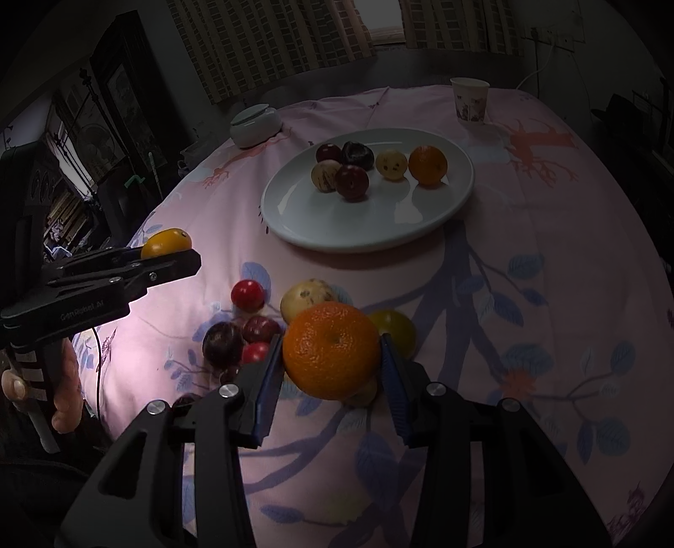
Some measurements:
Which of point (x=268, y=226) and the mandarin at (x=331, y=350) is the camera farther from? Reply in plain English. It would be point (x=268, y=226).
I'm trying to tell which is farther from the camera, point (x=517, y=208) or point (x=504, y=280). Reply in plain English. The more distant is point (x=517, y=208).
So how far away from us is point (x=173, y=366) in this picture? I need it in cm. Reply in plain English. About 22.5 centimetres.
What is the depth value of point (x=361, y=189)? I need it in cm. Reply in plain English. Looks like 27.7 centimetres.
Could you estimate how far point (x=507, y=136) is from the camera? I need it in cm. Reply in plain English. Point (x=507, y=136) sits about 30.2 centimetres away.
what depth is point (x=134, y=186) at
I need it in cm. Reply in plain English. 142.9 centimetres from the camera.
